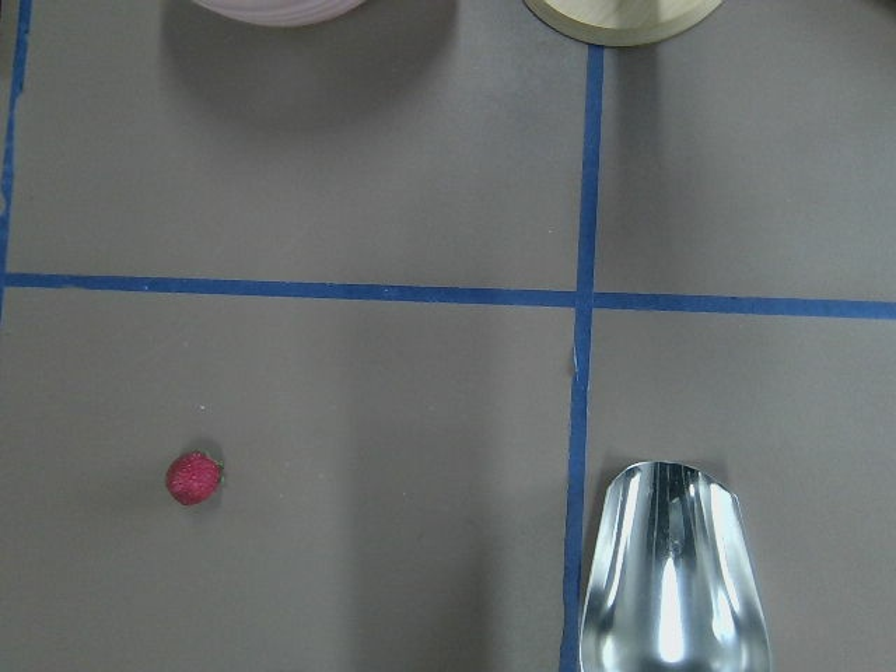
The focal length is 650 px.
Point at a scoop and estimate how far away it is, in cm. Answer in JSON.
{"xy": [672, 574], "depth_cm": 35.5}
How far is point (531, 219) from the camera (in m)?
0.40
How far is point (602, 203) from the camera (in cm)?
39.4
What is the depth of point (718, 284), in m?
0.38
